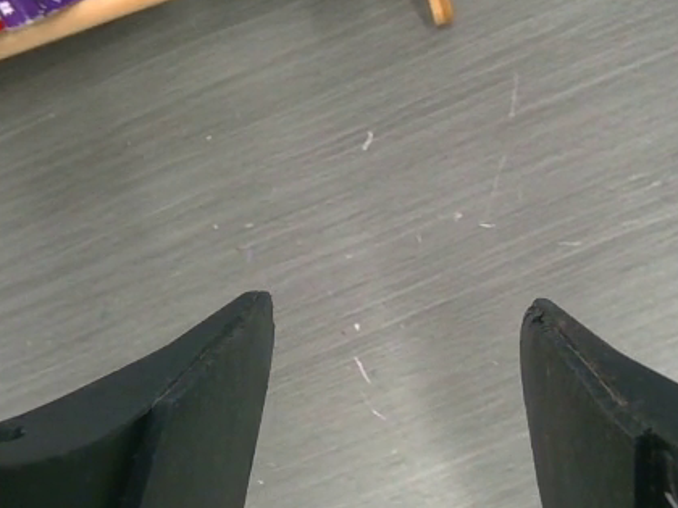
Roughly how far is the spot at pixel (601, 228) from the spot at pixel (175, 433) in the actual scene?
A. 645 mm B. 185 mm C. 345 mm D. 1207 mm
Answer:
C
Quick check: how far is the spot at pixel (209, 2) from the spot at pixel (50, 294)?
A. 429 mm B. 863 mm C. 213 mm D. 106 mm
Answer:
C
From where this photo was taken, how far away is the spot at pixel (205, 384)?
A. 49 mm B. 104 mm
Answer:
B
what depth is the spot at pixel (601, 228) at
A. 388 mm B. 1053 mm C. 639 mm D. 236 mm
Answer:
A
Checking: how far is the spot at pixel (473, 283) from my camera right now?
A. 244 mm B. 400 mm C. 149 mm
Answer:
B
Length of the straight line joining the spot at pixel (473, 283) and the spot at pixel (609, 436)?
A. 636 mm B. 320 mm C. 161 mm
Answer:
B
What's the range from the camera to the spot at pixel (50, 294)?
A. 263 mm B. 456 mm C. 88 mm D. 152 mm
Answer:
B
